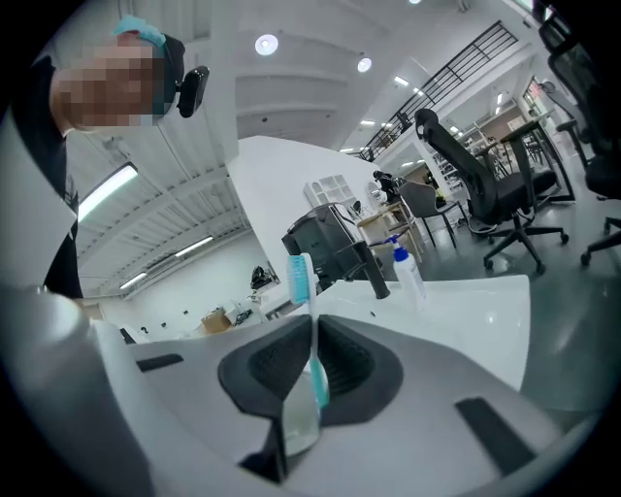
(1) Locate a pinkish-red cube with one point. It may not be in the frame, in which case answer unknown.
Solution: unknown
(2) Need the camera-distance difference: pixel [396, 123] minus the teal-and-white toothbrush at [313, 340]. Roughly is fine. It may not be in the frame, in which case answer unknown.
Solution: Behind the teal-and-white toothbrush at [313, 340], at a greater camera distance, sits pixel [396, 123], by 4.5 m.
(3) How far does pixel [360, 306] lie from the point of view of this shot? Roughly is fine.
Solution: Pixel [360, 306] sits 0.4 m from the camera.
(4) what is distance of pixel [223, 130] to the camera
Roughly is fine.
Solution: The distance between the camera and pixel [223, 130] comes out to 1.3 m.
